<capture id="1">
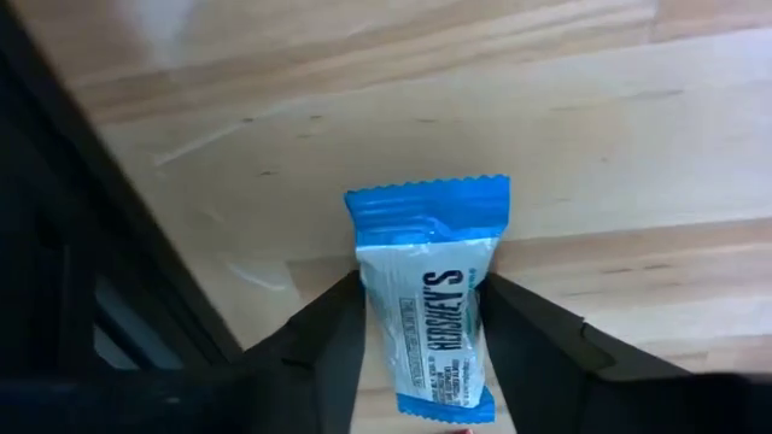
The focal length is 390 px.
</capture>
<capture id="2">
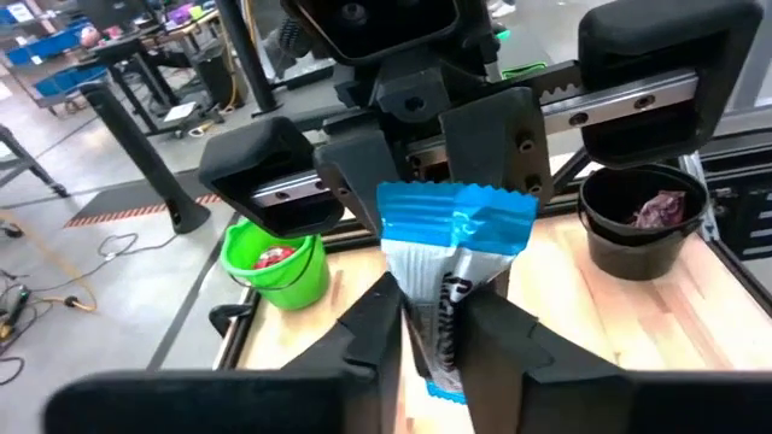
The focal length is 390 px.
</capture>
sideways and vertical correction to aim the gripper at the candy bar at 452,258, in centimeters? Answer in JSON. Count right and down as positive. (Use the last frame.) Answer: {"right_cm": 0.3, "down_cm": -1.9}
